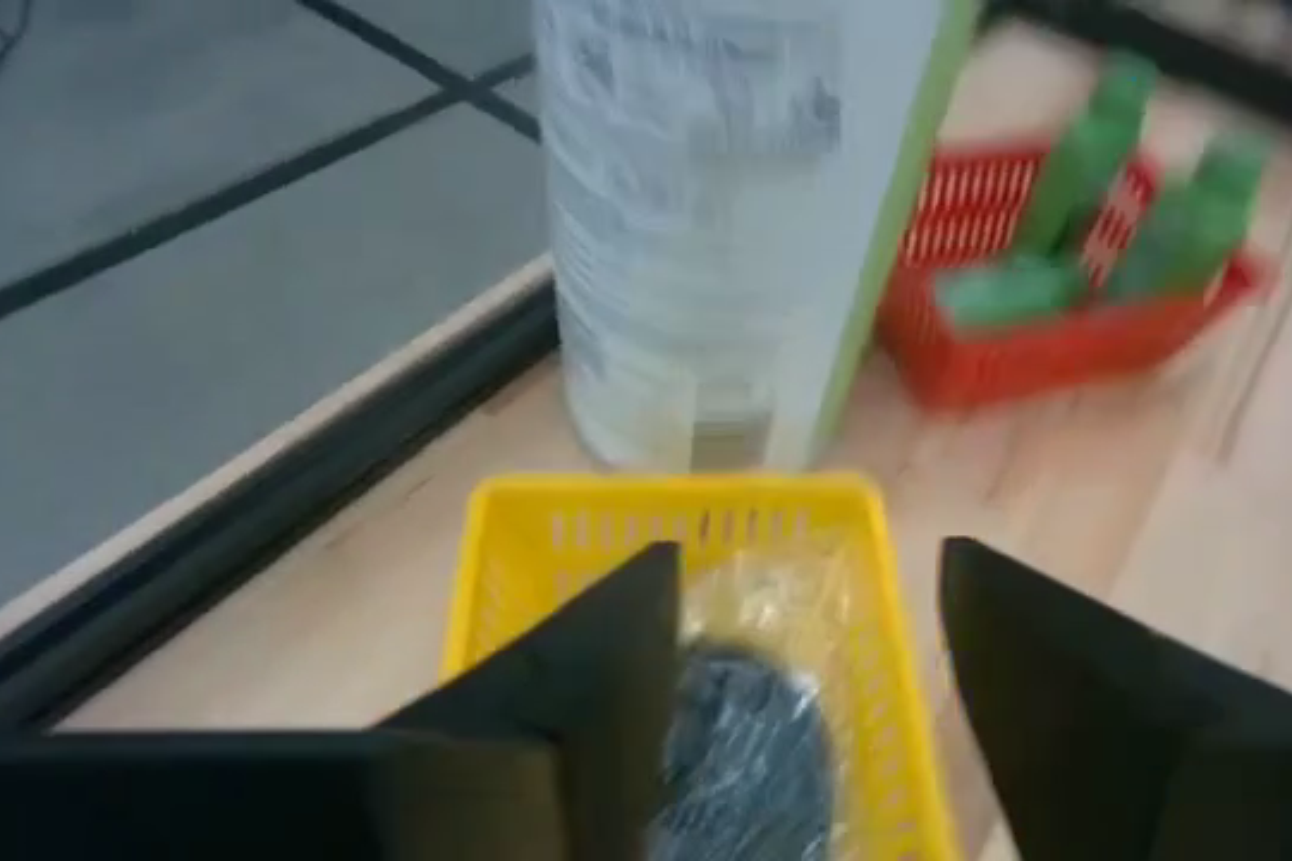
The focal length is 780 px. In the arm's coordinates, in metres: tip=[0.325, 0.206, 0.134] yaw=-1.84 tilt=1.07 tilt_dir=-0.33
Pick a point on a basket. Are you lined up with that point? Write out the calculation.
Basket: at (556, 527)
Where the gripper would land if lowered straight down: (741, 821)
Error right in the picture: about -0.057 m
Error up in the picture: about 0.071 m
Picture right, in the arm's axes = (cos(yaw), sin(yaw)) = (cos(-1.84), sin(-1.84)) = (-0.266, -0.964)
Picture up, in the arm's axes = (-sin(yaw), cos(yaw)) = (0.964, -0.266)
Move = error right * picture right + error up * picture up = -0.057 * (-0.266, -0.964) + 0.071 * (0.964, -0.266) = (0.084, 0.036) m
Target = tip + move = (0.325, 0.206) + (0.084, 0.036) = (0.409, 0.242) m
Length of the move = sqrt(0.084^2 + 0.036^2) = 0.091 m
Lined up (within 0.02 m)? 0.091 >= 0.02, so no
